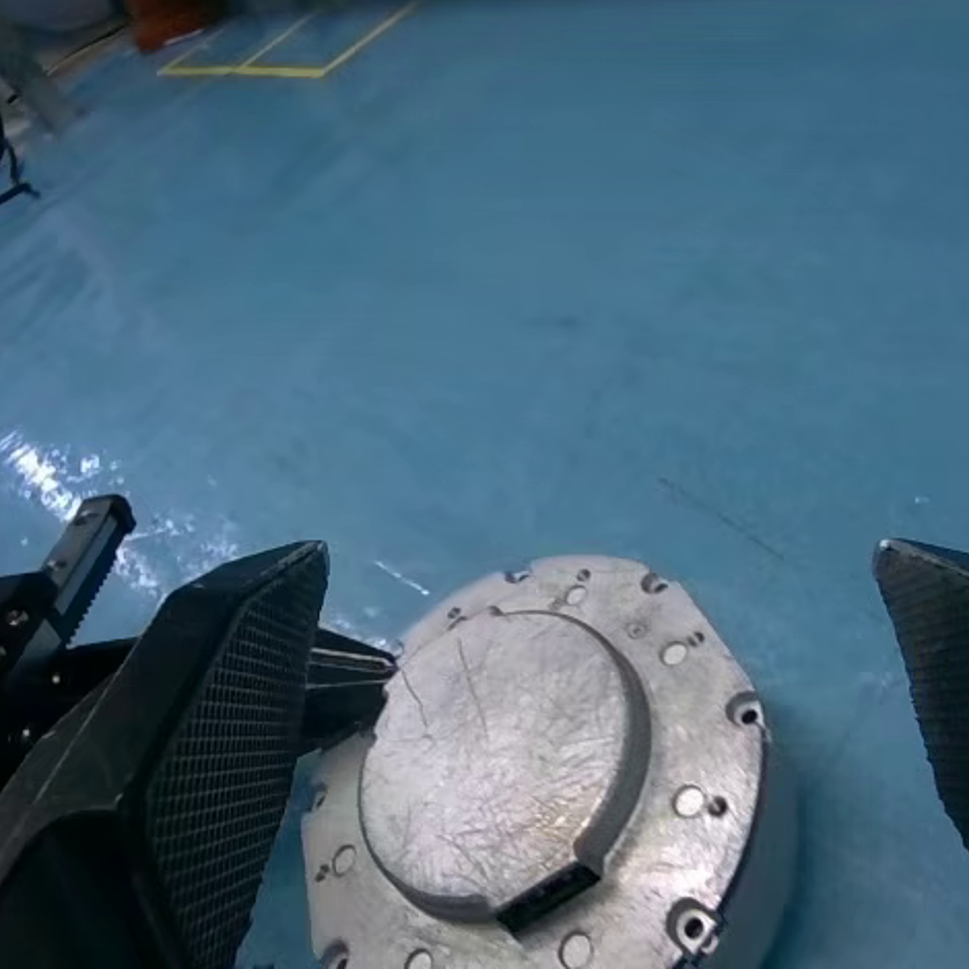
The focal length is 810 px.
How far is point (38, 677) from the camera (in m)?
0.18
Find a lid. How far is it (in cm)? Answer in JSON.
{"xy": [502, 751], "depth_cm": 14.7}
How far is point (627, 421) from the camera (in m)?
0.27
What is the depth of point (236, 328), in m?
0.42
